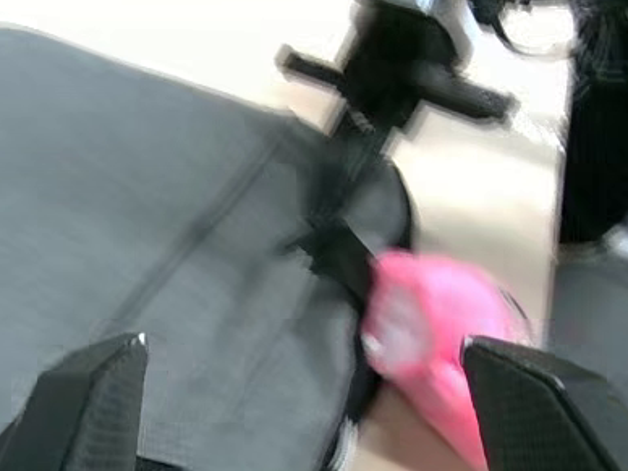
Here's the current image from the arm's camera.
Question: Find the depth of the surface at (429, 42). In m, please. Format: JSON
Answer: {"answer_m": 0.310}

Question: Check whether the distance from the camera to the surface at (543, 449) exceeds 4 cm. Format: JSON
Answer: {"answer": true}

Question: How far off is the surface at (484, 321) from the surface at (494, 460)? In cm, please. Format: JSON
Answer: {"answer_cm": 17.9}

